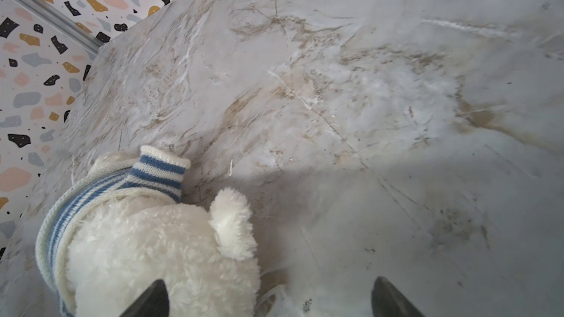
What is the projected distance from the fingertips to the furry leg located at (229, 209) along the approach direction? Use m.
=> 0.071
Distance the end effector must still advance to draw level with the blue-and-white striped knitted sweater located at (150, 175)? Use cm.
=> 15.0
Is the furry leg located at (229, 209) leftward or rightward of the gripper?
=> left
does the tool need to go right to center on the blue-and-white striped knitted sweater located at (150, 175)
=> No
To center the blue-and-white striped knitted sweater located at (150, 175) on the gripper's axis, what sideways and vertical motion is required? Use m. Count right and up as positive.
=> [-0.115, -0.046]
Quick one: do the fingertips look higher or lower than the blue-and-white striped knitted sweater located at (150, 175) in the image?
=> Lower
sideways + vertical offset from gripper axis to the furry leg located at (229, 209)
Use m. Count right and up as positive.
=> [-0.025, -0.022]
